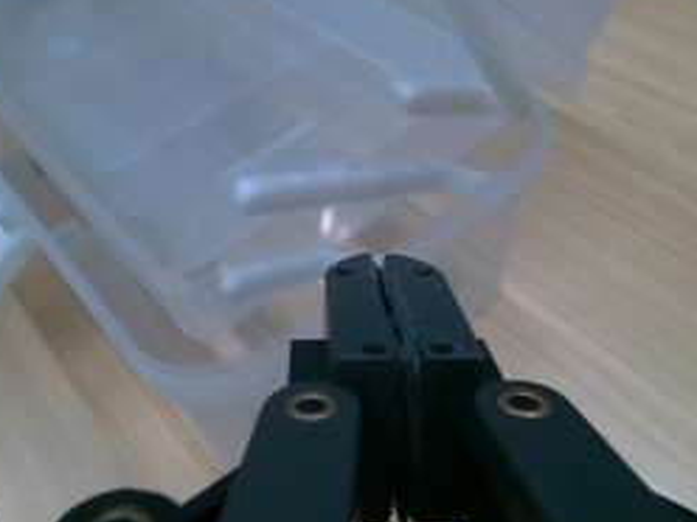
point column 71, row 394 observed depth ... 29.1 centimeters.
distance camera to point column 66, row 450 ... 27.3 centimeters.
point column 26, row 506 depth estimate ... 25.8 centimeters.
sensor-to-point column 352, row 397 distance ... 7.2 centimeters.
